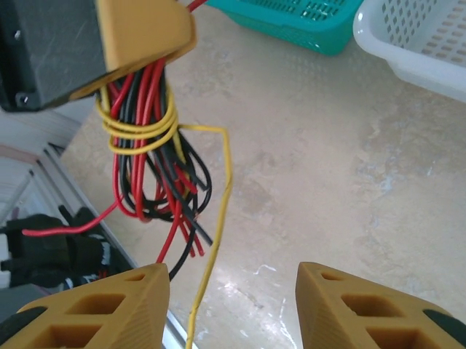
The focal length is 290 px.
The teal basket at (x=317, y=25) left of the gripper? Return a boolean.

false

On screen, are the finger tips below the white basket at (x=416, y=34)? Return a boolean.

True.

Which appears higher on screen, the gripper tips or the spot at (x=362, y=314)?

In the frame, the gripper tips appear higher than the spot at (x=362, y=314).

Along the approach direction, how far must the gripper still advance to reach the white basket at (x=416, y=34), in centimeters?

Approximately 30.2cm.

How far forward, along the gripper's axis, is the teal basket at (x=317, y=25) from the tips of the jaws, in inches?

Roughly 10.2in ahead of the tips.

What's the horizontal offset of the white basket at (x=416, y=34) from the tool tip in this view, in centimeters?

For the white basket at (x=416, y=34): 21.1cm to the right.

